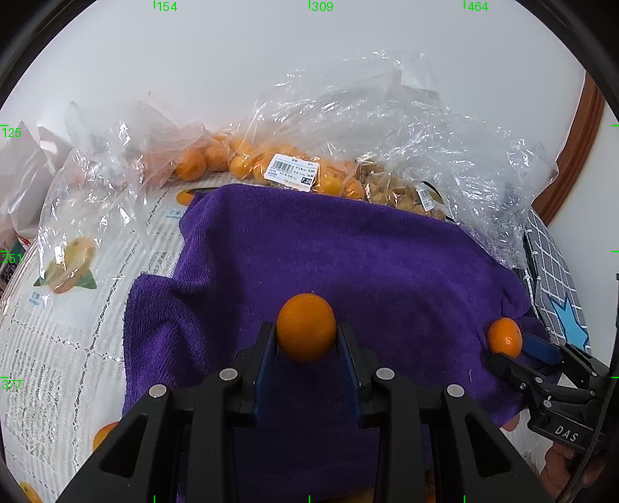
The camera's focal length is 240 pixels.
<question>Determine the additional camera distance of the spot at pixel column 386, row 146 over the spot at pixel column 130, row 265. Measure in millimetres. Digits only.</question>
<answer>124</answer>
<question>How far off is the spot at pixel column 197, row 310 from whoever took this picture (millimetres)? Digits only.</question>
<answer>111</answer>
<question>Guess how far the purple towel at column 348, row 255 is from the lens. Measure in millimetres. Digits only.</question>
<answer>209</answer>
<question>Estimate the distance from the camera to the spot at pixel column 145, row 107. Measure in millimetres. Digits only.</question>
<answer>161</answer>
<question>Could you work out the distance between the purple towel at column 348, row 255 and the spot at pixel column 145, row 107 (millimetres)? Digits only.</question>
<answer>259</answer>
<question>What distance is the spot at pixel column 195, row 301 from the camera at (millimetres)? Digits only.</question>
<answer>112</answer>
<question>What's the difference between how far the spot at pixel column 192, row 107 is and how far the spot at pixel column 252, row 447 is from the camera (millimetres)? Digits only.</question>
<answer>172</answer>
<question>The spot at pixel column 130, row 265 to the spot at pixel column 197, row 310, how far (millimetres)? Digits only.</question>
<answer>101</answer>
